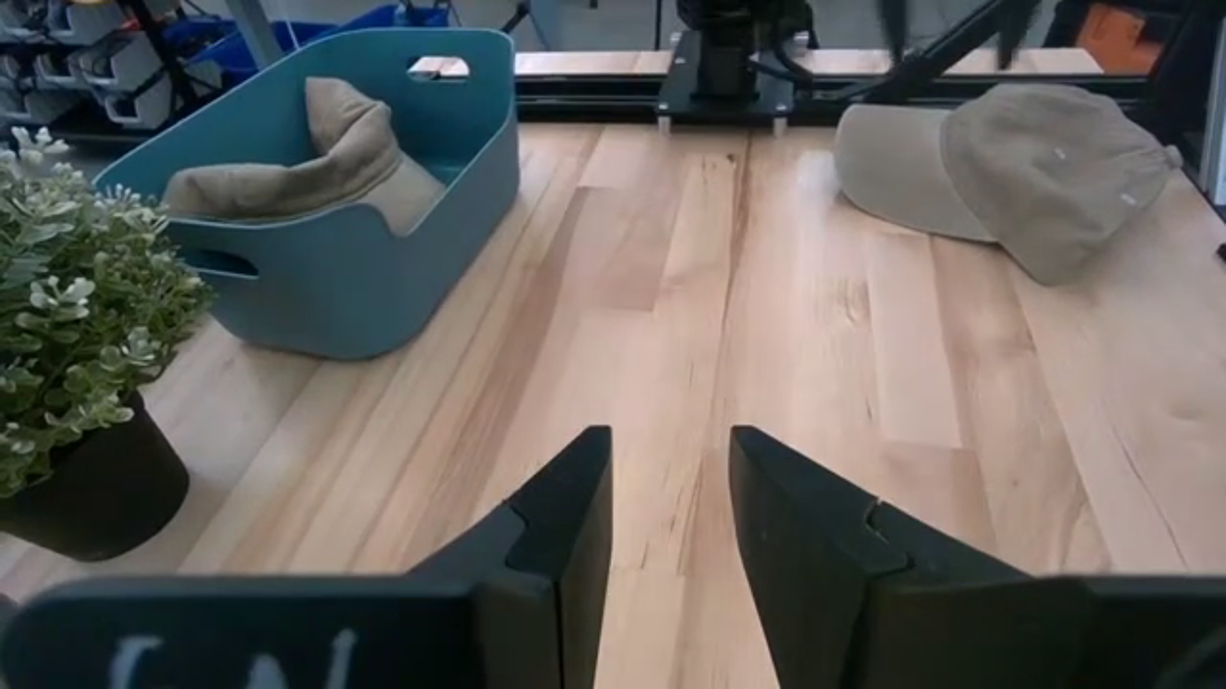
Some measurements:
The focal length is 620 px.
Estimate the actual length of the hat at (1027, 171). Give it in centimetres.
21.8 cm
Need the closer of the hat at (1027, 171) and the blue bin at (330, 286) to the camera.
The blue bin
